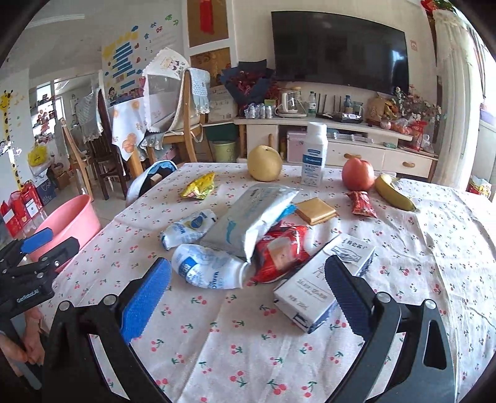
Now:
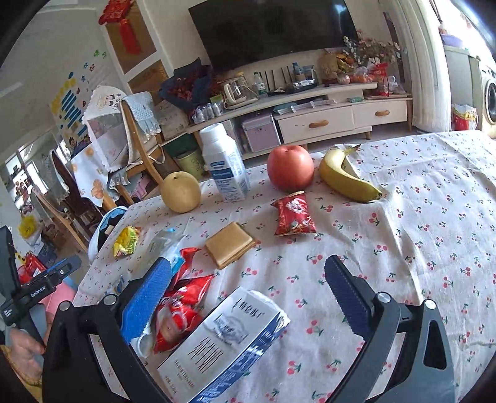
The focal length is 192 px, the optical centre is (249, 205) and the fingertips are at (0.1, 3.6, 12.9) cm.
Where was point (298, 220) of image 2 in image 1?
[367, 207]
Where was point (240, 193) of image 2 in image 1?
[318, 180]
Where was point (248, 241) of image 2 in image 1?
[333, 211]
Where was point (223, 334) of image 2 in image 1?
[341, 257]
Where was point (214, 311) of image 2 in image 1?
[329, 244]
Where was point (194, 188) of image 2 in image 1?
[279, 165]
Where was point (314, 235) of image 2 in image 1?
[375, 220]
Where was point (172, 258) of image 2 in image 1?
[285, 204]
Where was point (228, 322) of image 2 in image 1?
[342, 251]
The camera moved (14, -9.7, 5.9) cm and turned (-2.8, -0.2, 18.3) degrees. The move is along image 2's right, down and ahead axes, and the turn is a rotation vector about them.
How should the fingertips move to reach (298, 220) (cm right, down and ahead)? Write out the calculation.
In image 1: (367, 207)
Lens distortion: too large to triangulate
Depth by eye: about 23.7 cm
Right of the camera: about 6.2 cm
Down from the camera: about 1.9 cm
From the fingertips = (right, down, depth) - fingertips = (6.2, 1.9, 23.7) - (0.1, 3.6, 12.9) = (6.1, -1.7, 10.8) cm
Between the fingers? no
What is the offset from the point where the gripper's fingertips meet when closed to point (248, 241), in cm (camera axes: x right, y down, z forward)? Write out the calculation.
In image 1: (333, 211)
Lens distortion: too large to triangulate
Depth by eye: about 24.7 cm
Right of the camera = (x - centre x) * depth / focal length = (248 - 249) * 24.7 / 192 = -0.1 cm
Down from the camera = (y - centre y) * depth / focal length = (241 - 205) * 24.7 / 192 = 4.6 cm
From the fingertips = (right, down, depth) - fingertips = (-0.1, 4.6, 24.7) - (0.1, 3.6, 12.9) = (-0.2, 1.0, 11.8) cm
Between the fingers? no
